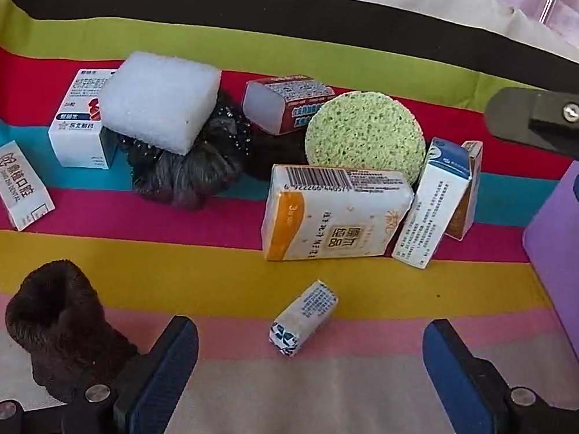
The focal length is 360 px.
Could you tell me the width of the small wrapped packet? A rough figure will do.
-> 16 mm.
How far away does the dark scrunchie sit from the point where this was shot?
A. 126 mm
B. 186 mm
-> B
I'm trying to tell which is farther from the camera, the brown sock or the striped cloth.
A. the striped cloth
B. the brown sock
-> A
